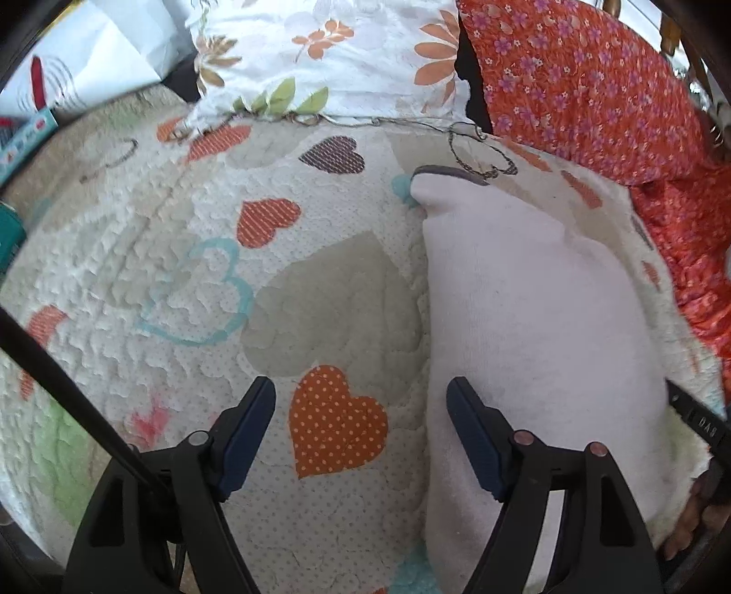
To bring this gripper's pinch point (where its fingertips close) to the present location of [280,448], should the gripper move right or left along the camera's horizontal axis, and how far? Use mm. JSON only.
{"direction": "left", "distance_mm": 42}

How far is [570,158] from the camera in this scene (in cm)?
41.1

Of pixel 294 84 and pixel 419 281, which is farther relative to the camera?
pixel 294 84

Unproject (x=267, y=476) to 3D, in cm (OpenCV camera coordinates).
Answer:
(-4.9, 8.9, 12.1)

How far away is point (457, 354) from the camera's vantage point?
130 mm

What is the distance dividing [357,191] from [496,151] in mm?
247

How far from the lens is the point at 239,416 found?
3.23 inches

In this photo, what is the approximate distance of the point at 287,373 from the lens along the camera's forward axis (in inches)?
6.11

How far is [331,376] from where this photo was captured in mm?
157

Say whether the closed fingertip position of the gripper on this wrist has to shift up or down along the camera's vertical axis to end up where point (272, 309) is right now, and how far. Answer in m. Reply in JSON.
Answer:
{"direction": "up", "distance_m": 0.033}

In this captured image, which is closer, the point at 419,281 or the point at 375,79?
the point at 419,281

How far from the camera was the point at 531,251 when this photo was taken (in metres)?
0.16

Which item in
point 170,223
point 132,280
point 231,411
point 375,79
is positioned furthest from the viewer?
point 375,79

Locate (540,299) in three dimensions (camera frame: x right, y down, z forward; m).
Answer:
(0.104, -0.004, 0.140)

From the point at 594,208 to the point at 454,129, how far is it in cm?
25.1

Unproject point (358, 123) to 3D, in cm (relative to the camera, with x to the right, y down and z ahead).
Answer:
(-0.3, -24.2, 31.8)

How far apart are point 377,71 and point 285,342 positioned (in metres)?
0.35

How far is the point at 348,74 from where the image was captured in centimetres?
27.3

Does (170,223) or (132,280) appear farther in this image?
(170,223)

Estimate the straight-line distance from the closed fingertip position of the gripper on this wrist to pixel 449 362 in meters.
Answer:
0.04

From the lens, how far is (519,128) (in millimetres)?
399

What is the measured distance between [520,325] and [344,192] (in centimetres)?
19.4

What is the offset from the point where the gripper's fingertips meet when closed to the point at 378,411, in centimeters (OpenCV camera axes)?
(1.0, 2.4, 1.8)

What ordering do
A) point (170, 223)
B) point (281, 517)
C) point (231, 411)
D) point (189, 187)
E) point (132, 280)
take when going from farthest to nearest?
1. point (189, 187)
2. point (170, 223)
3. point (132, 280)
4. point (281, 517)
5. point (231, 411)

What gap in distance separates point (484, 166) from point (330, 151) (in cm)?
19.2

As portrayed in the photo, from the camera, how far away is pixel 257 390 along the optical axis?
9.8 cm

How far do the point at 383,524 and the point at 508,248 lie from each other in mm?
177
